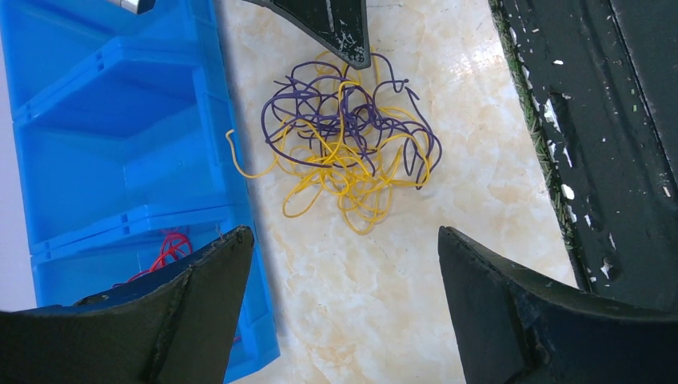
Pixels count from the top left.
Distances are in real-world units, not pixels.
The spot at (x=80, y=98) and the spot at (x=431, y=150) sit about 35 cm from each other.
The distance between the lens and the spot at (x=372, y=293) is 32 cm.
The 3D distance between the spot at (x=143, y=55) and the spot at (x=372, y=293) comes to 30 cm.
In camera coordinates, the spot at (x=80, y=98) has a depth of 35 cm.
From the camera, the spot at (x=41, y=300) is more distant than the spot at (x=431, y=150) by 7 cm.
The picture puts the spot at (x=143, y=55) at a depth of 31 cm.
